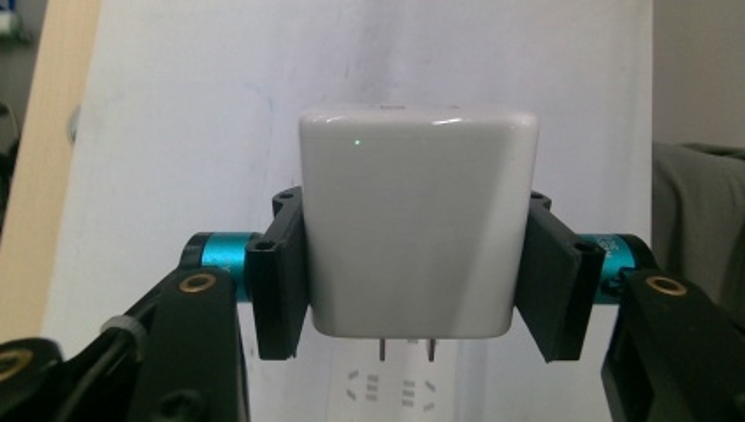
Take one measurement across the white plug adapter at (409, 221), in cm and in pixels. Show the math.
Actual size ~ 4.7 cm
Opposite edges: (306, 220), (524, 224)
Size in pixels = sqrt((524 - 306)**2 + (224 - 220)**2) = 218 px
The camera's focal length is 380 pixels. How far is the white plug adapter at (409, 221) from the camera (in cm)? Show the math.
Distance from the camera = focal length * actual size / size in pixels = 380 * 4.7 / 218 = 8.2 cm
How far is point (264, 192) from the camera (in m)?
0.33
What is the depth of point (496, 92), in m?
0.30
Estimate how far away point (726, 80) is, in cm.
62.1
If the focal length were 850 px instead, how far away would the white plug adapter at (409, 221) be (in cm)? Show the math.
Distance from the camera = focal length * actual size / size in pixels = 850 * 4.7 / 218 = 18.3 cm
